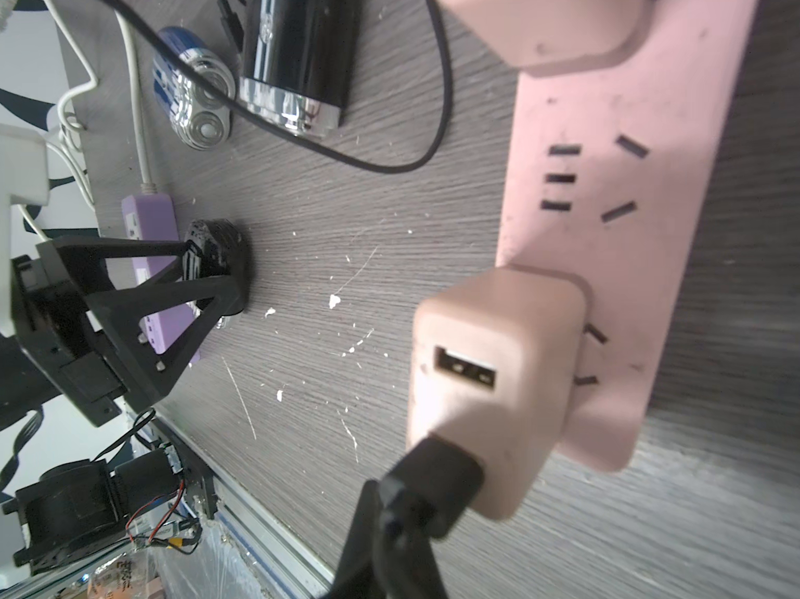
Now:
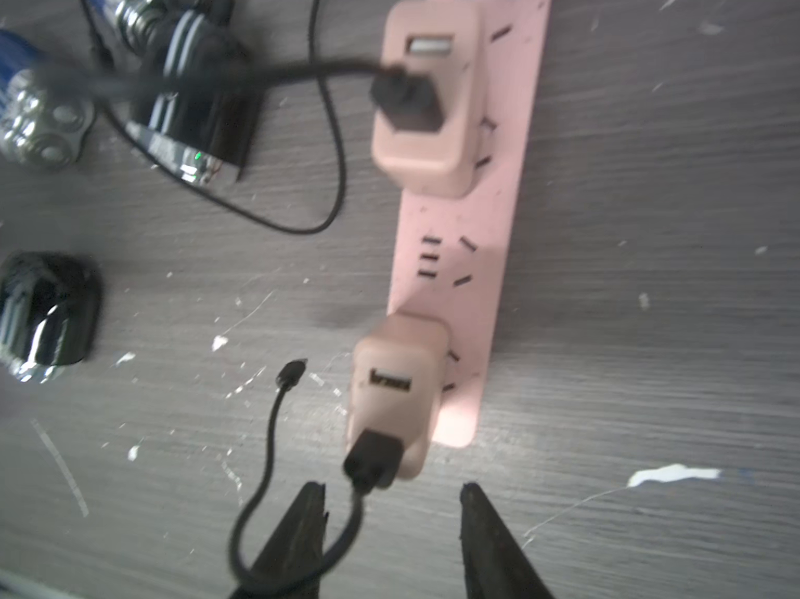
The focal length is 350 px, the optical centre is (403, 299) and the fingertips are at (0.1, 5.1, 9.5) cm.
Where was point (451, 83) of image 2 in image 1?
out of view
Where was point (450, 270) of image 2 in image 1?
[596, 196]
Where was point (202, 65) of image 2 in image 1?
out of view
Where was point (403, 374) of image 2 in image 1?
[485, 360]
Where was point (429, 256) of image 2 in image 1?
[560, 177]
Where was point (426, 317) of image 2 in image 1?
[550, 272]
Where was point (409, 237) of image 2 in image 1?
[527, 151]
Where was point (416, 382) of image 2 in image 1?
[503, 375]
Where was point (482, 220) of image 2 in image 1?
[663, 96]
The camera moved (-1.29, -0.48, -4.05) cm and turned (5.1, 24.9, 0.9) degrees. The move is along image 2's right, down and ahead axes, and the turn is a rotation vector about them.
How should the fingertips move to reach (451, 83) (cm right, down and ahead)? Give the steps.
Match in image 1: out of view, so can't triangulate
Depth by eye ≈ 10.5 cm
Right of the camera ≈ 1.5 cm
Down from the camera ≈ -6.1 cm
From the fingertips = (right, down, depth) - fingertips = (1.5, -6.1, 10.5) - (0.1, 5.1, 9.5) = (1.4, -11.2, 1.0) cm
Between the fingers? no
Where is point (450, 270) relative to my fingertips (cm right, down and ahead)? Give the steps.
Match in image 1: (596, 196)
Lens distortion: small
With the camera's turn undone = (596, 196) rotated by (-5.1, -24.9, -0.9) degrees = (424, 238)
Disparity in y = 238 - 270 = -32 px
Pixels from centre = 238 - 299 = -61 px
Depth = (focal length × move down - pixels from centre × move ahead) / disparity = (350 × (-0.48) - (-61) × (-4.05)) / (-32) = (-168 - 247.05) / (-32) = -415.05 / (-32) = 13.0 cm
Right of the camera = (x - centre x) × depth / focal length = (450 - 403) × 13.0 / 350 = 1.7 cm
Down from the camera = (y - centre y) × depth / focal length = (270 - 299) × 13.0 / 350 = -1.1 cm
From the fingertips = (right, down, depth) - fingertips = (1.7, -1.1, 13.0) - (0.1, 5.1, 9.5) = (1.6, -6.2, 3.5) cm
Between the fingers? no
